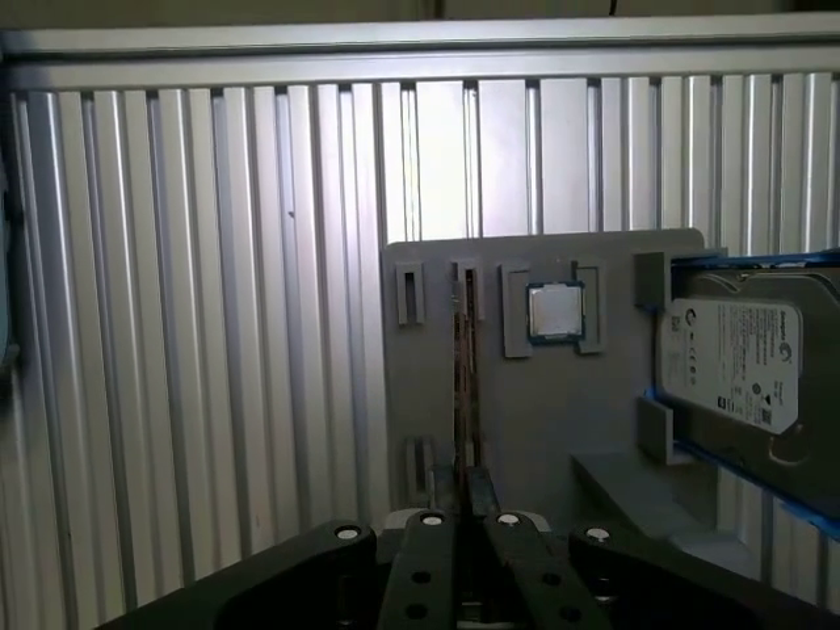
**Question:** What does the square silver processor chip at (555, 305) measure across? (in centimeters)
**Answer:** about 3.2 centimeters

